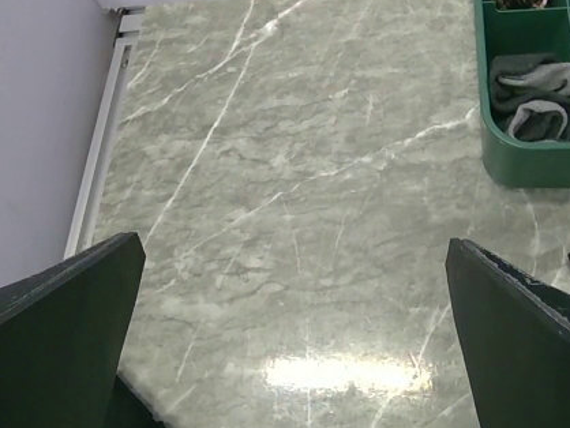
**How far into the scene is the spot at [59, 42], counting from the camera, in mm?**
About 497mm from the camera.

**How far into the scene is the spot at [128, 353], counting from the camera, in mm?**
About 408mm from the camera.

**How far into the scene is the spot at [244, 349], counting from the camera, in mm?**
About 389mm from the camera.

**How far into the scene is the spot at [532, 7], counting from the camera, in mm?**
About 360mm from the camera.

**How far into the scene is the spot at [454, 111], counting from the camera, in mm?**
About 416mm from the camera.

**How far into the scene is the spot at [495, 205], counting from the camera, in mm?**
About 382mm from the camera.

